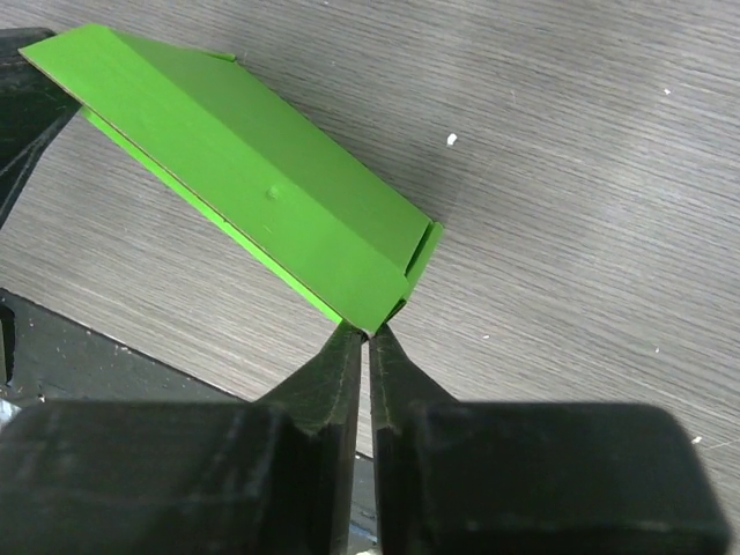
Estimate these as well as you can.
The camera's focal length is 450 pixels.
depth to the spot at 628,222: 0.19 m
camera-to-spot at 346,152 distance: 0.21 m
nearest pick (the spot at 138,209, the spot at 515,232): the spot at 515,232
